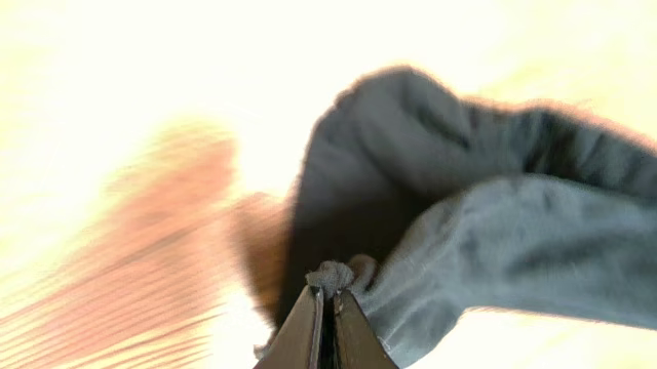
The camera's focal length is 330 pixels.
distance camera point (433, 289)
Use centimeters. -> Roughly 28.0 centimeters
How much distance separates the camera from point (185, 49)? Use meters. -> Roughly 0.227 meters
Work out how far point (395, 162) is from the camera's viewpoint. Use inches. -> Roughly 10.7 inches
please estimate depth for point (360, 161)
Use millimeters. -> Roughly 269 millimeters
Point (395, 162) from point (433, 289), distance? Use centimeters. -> Roughly 11.2 centimeters
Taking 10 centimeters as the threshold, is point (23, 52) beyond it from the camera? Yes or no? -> Yes
